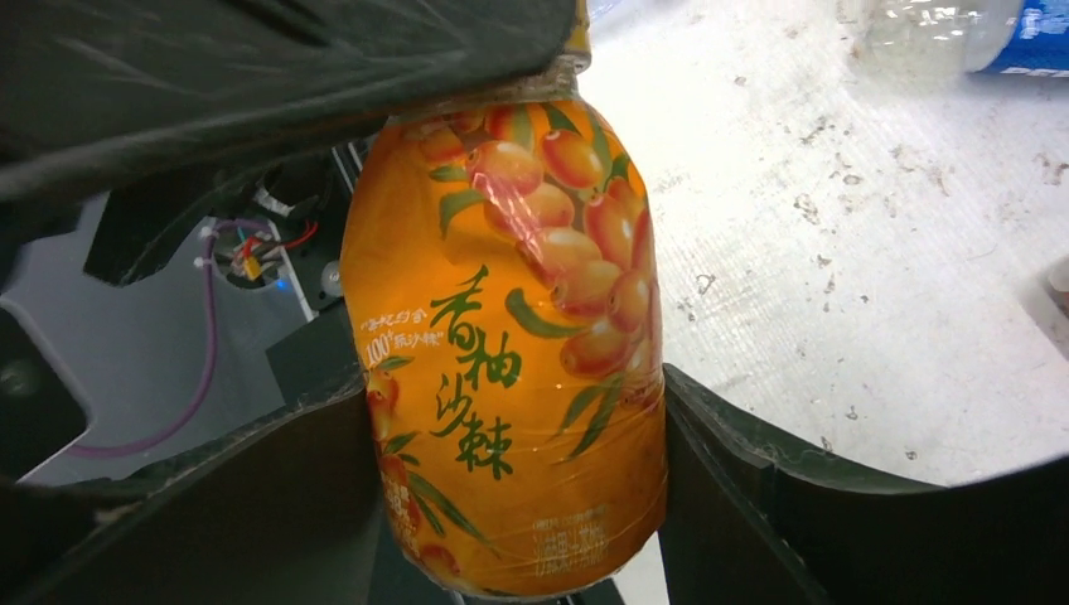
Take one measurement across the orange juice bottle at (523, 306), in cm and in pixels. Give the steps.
Actual size ~ 5.7 cm
Opposite edges: (355, 340), (657, 280)
Size in the image = sqrt((657 - 355)**2 + (340 - 280)**2) = 308 px
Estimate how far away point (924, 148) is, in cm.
33.6
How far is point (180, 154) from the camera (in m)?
0.07
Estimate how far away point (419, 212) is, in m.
0.09
